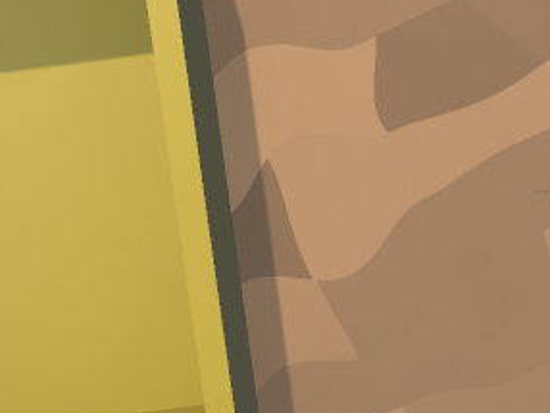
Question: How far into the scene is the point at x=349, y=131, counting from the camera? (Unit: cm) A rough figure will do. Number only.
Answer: 20

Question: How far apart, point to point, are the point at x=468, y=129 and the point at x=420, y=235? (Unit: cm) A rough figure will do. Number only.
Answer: 3

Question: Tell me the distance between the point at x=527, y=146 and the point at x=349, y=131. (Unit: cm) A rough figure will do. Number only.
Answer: 5

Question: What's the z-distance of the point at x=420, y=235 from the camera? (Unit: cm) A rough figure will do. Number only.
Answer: 21

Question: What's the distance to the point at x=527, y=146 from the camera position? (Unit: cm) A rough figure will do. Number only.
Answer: 21

